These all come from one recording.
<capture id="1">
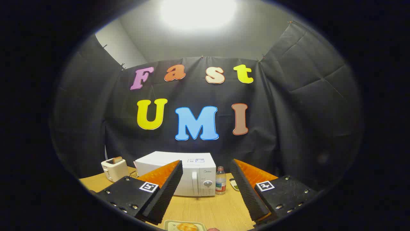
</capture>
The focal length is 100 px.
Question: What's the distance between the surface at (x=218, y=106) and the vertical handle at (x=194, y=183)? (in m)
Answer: The real-world distance between the surface at (x=218, y=106) and the vertical handle at (x=194, y=183) is approximately 0.652 m.

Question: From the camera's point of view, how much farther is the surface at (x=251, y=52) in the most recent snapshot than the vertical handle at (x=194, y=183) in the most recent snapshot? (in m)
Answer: With the vertical handle at (x=194, y=183) in the most recent snapshot set to zero depth, the surface at (x=251, y=52) in the most recent snapshot sits at 1.362 m.

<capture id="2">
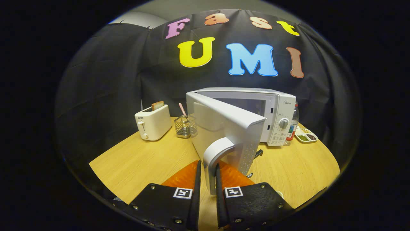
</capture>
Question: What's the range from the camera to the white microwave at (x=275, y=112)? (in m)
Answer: The white microwave at (x=275, y=112) has a depth from the camera of 0.303 m.

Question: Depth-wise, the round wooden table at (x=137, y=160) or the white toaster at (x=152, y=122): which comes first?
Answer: When the round wooden table at (x=137, y=160) and the white toaster at (x=152, y=122) are compared by distance to the camera, the closer is the round wooden table.

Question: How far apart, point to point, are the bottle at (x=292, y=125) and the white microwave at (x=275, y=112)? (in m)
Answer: The actual distance between the bottle at (x=292, y=125) and the white microwave at (x=275, y=112) is close to 0.116 m.

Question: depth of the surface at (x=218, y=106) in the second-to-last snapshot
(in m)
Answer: Looking through the camera, the surface at (x=218, y=106) in the second-to-last snapshot is about 0.838 m away.

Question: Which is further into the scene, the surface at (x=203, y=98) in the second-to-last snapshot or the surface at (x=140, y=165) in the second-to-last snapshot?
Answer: Of the surface at (x=203, y=98) in the second-to-last snapshot and the surface at (x=140, y=165) in the second-to-last snapshot, the one sitting further away is the surface at (x=203, y=98) in the second-to-last snapshot.

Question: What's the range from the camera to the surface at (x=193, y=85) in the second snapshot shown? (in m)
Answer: In camera coordinates, the surface at (x=193, y=85) in the second snapshot shown has a depth of 0.735 m.

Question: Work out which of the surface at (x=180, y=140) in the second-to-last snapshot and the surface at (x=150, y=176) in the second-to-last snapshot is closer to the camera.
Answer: Comparing how far the surface at (x=180, y=140) in the second-to-last snapshot and the surface at (x=150, y=176) in the second-to-last snapshot are from the camera, the nearer is the surface at (x=150, y=176) in the second-to-last snapshot.

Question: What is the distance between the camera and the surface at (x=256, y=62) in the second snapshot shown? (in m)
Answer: The camera sees the surface at (x=256, y=62) in the second snapshot shown at a depth of 0.546 m.

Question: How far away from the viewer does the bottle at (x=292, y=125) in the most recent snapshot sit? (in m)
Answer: The estimated depth of the bottle at (x=292, y=125) in the most recent snapshot from the camera is 0.316 m.

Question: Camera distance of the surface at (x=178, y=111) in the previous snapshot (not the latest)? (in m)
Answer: From where the picture was taken, the surface at (x=178, y=111) in the previous snapshot (not the latest) is about 0.819 m away.

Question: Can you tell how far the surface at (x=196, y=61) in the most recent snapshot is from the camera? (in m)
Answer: Along the camera's viewing axis, the surface at (x=196, y=61) in the most recent snapshot is 0.659 m out.

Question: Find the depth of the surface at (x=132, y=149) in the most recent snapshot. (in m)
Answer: The camera's distance to the surface at (x=132, y=149) in the most recent snapshot comes out to 0.398 m.

